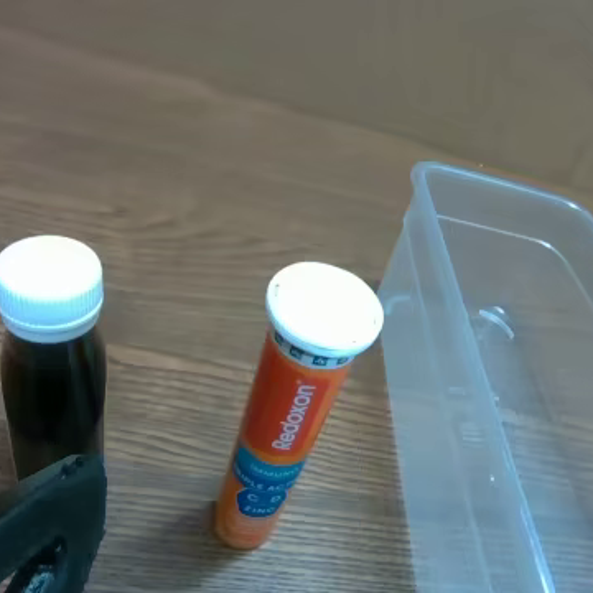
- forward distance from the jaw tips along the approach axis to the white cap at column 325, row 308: 62 millimeters
